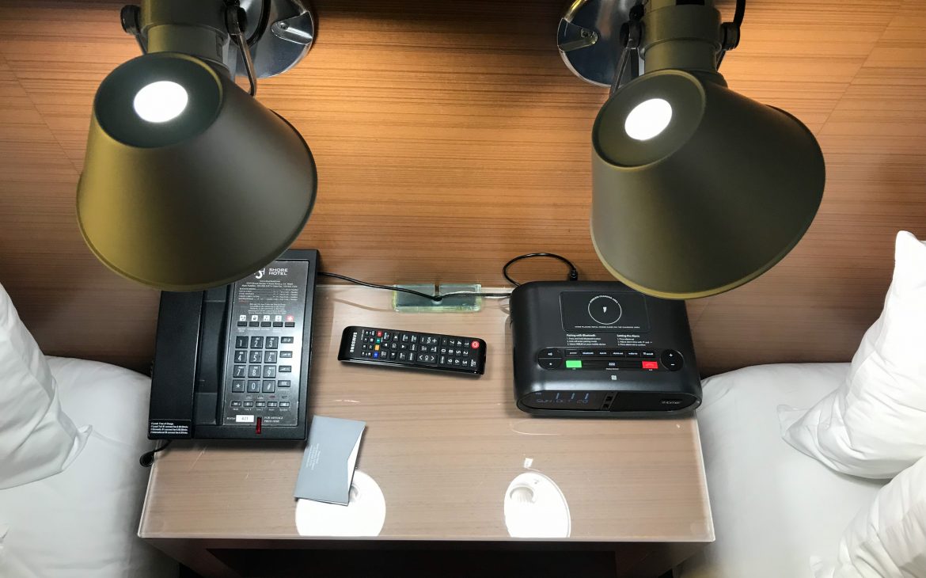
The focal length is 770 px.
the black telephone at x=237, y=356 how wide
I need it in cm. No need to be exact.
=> ~21 cm
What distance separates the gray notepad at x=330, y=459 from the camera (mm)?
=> ~894 mm
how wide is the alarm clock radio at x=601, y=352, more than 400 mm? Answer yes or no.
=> No
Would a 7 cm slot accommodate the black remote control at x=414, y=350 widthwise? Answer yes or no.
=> Yes
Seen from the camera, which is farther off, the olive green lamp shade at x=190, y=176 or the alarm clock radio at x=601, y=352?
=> The alarm clock radio
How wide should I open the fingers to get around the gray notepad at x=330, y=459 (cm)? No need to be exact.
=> ~6 cm
